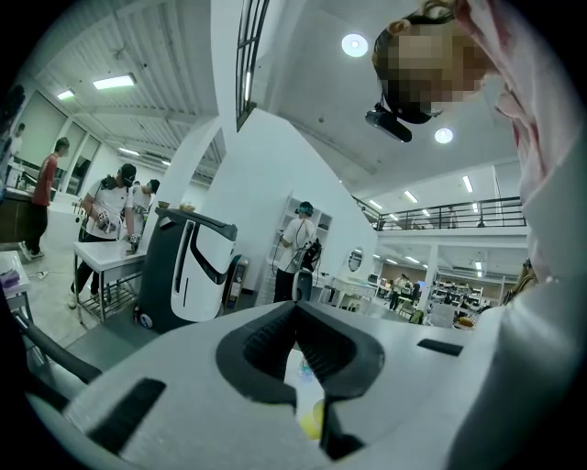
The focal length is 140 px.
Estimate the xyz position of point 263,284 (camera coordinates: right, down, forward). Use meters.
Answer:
(-0.410, 0.690, 1.817)

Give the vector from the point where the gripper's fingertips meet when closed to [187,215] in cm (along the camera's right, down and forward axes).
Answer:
(-80.5, -19.4, 78.1)

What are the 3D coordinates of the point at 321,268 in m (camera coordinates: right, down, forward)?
(0.557, 0.690, 2.686)

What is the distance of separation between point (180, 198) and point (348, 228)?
299.9 centimetres

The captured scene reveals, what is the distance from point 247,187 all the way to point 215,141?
0.97 m

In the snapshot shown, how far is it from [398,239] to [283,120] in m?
5.30

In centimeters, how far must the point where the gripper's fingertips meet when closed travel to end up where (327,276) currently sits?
279.8

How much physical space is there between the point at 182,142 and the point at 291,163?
6.164ft

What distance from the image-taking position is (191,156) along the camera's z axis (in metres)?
1.22

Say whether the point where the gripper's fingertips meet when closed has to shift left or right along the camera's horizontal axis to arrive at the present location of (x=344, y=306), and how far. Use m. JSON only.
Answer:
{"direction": "right", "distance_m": 1.004}

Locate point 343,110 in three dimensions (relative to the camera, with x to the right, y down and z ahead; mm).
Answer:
(1683, -4165, 3598)

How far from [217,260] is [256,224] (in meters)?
1.39

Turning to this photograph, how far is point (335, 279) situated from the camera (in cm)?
272.0

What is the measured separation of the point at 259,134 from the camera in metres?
2.37

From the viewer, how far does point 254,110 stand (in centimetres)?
233.5

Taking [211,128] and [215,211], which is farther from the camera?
[215,211]

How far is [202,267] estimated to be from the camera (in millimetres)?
894

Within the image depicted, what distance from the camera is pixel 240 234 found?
2.24 meters

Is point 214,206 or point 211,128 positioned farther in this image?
point 214,206

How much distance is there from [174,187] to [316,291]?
237.2 cm

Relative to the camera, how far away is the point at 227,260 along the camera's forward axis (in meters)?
1.11

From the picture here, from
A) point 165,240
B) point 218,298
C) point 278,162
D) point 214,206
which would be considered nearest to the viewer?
point 165,240

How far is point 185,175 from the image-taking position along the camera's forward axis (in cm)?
124.4

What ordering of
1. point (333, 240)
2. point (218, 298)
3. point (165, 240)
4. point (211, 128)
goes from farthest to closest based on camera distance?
point (333, 240), point (211, 128), point (218, 298), point (165, 240)

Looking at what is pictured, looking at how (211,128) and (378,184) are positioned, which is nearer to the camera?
(211,128)

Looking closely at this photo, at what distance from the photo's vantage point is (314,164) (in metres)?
2.70

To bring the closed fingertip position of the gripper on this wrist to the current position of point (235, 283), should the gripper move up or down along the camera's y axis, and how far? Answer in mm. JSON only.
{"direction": "down", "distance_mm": 562}
